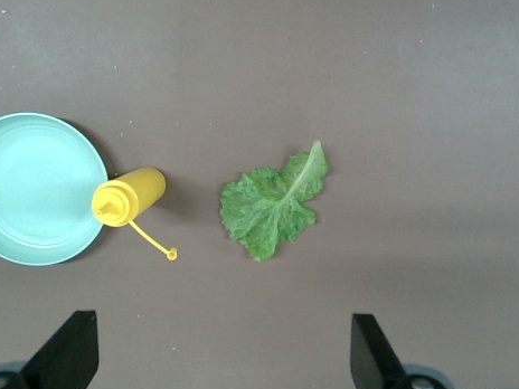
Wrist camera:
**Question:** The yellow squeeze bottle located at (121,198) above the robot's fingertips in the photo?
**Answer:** Yes.

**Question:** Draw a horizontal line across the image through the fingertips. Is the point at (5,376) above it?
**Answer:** No.

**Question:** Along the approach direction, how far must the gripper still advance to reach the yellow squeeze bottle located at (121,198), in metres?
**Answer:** About 0.26 metres, forward only.

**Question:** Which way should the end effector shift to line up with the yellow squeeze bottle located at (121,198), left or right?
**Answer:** From what I can see, left.

